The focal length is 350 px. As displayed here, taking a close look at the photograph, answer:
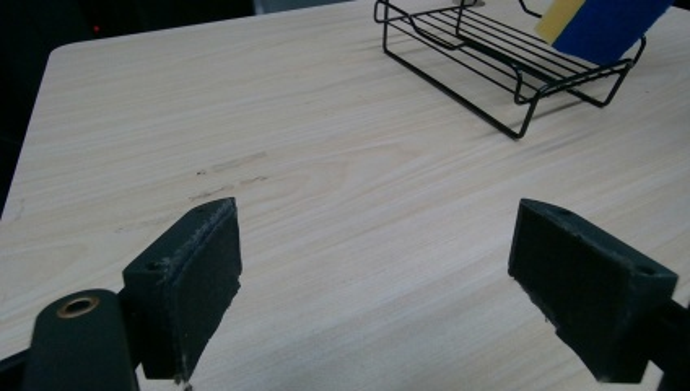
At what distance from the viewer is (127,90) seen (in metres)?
0.342

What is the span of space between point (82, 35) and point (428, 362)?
1.301 m

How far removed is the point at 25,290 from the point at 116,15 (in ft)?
3.769

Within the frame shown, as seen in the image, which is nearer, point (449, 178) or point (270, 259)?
point (270, 259)

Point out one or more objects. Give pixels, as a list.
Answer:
- black wire rack [489,56]

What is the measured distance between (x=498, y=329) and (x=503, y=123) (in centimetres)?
18.8

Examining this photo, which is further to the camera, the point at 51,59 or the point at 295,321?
the point at 51,59

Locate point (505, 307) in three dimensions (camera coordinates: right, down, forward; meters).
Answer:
(0.081, 0.057, 0.179)

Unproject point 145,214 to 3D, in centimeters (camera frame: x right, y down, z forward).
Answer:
(-12.9, 1.2, 22.7)

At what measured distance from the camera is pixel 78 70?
1.223ft

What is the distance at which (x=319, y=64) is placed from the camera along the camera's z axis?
1.237 feet

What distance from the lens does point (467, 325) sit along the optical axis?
0.173m

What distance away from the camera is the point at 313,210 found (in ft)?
0.746

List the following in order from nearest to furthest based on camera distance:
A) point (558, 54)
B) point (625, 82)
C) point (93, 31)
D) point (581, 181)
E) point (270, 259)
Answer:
point (270, 259)
point (581, 181)
point (625, 82)
point (558, 54)
point (93, 31)

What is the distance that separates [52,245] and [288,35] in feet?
1.111

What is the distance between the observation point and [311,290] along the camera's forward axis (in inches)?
7.37

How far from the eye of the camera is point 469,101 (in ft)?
1.029

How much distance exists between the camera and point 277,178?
0.821 feet
